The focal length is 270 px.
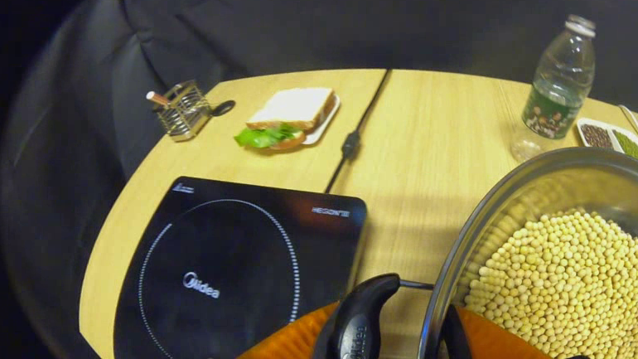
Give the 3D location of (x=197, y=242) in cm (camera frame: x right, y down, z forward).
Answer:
(-13.1, 6.9, 25.0)

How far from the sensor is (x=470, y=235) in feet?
0.370

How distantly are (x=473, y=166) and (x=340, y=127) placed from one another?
20.4 centimetres

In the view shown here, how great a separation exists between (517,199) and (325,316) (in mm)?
144

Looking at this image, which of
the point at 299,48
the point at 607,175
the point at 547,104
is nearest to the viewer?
the point at 607,175

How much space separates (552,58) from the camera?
151 millimetres

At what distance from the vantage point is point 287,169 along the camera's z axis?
0.360 meters

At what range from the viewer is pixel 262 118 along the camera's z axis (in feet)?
1.243

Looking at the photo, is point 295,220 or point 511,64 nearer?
point 295,220

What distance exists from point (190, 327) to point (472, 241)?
24.7 centimetres

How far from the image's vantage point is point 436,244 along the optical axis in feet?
0.768

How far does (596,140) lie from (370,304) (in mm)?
427

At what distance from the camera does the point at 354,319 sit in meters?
0.104

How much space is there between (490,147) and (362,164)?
0.176 metres

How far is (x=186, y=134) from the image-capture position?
48.8 cm

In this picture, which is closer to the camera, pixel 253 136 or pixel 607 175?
pixel 607 175

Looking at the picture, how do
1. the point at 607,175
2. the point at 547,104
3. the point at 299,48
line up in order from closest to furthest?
the point at 607,175, the point at 547,104, the point at 299,48

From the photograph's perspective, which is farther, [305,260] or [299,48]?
[299,48]

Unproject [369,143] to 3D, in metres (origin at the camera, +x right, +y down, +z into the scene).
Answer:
(0.067, -0.057, 0.356)

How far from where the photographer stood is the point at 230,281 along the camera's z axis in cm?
21.2

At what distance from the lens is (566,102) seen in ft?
0.533

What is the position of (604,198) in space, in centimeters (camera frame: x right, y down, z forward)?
(23.3, 1.3, 12.2)

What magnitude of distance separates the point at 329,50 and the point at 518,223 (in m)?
0.559
